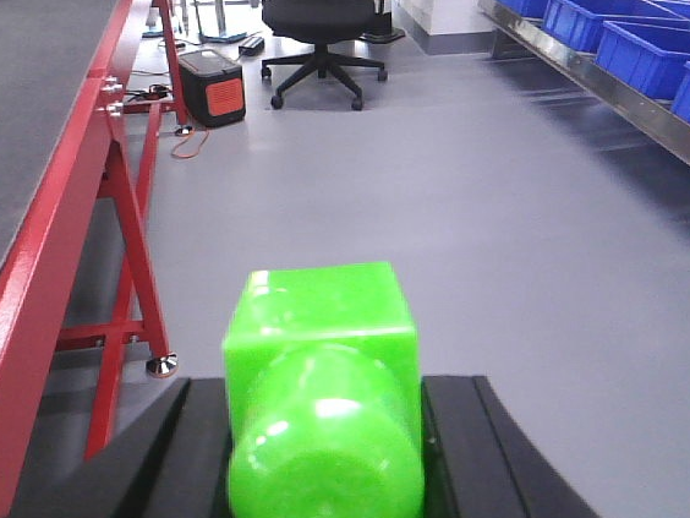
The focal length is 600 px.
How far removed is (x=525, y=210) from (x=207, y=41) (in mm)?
2219

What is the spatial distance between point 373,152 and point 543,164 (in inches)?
25.80

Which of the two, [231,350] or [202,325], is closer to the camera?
[231,350]

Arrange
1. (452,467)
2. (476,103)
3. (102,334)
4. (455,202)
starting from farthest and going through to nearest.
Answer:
1. (476,103)
2. (455,202)
3. (102,334)
4. (452,467)

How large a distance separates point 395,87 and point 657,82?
128.1cm

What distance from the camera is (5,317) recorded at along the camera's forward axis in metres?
0.556

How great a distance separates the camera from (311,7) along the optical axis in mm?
2595

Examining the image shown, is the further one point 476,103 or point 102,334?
point 476,103

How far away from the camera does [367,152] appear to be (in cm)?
242.7

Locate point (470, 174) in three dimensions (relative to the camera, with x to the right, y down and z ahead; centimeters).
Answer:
(47.1, -31.9, 229.1)

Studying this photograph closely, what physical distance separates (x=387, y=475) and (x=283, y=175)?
2.237 meters

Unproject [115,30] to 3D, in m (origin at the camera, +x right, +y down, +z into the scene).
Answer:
(-0.490, -0.489, 1.265)

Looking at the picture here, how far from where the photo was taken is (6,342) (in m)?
0.534

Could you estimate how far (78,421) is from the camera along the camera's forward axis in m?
1.368

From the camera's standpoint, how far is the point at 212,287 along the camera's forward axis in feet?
5.820

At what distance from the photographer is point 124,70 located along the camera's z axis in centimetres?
122.6

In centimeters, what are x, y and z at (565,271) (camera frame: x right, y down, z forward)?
(66.1, 3.6, 185.0)

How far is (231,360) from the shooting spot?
0.098 meters

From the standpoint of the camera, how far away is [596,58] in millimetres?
2201

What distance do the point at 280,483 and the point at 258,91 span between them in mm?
2978

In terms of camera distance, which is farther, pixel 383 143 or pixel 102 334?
pixel 383 143

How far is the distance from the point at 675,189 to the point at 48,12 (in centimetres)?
207.8

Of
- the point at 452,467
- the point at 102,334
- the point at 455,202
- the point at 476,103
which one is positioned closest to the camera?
the point at 452,467
